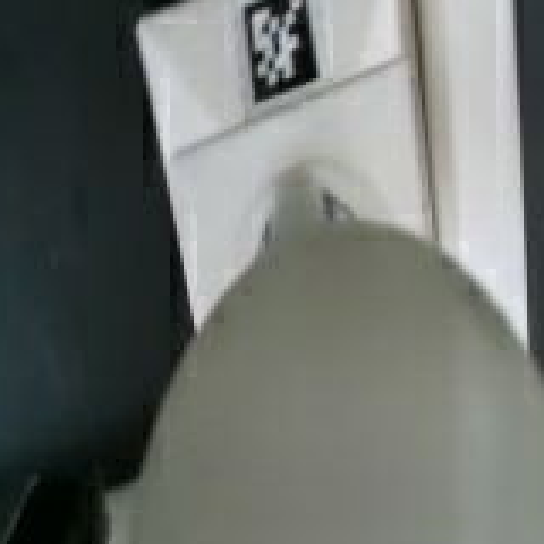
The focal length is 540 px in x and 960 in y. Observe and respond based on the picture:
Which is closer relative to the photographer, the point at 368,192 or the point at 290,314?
the point at 290,314

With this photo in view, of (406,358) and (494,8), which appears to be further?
(494,8)

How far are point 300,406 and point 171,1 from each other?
12.8 cm

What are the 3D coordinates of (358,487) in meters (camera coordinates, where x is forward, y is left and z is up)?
(0.066, -0.011, -0.015)

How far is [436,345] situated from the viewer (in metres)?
0.067

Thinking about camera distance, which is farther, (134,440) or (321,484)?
(134,440)

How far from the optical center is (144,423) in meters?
0.206

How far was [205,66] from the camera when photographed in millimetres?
168

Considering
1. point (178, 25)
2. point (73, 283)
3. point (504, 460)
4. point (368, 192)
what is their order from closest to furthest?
point (504, 460) → point (368, 192) → point (178, 25) → point (73, 283)

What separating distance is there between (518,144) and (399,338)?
4.25 inches

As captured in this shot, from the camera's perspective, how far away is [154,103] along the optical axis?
6.79 inches

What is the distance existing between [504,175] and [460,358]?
0.104 meters

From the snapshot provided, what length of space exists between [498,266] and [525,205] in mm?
38

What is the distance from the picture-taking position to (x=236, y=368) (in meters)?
0.070

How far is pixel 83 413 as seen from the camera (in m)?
0.205

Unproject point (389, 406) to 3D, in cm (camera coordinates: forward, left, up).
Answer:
(6.7, -1.5, -1.0)

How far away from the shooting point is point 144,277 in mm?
195

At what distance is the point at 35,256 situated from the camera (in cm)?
19.3

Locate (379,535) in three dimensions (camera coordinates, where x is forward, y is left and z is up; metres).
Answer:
(0.065, -0.013, -0.018)

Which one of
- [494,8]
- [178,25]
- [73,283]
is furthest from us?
[73,283]

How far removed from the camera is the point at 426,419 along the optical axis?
0.066m

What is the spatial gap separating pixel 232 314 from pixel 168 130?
106 millimetres

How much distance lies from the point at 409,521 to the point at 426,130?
123 mm
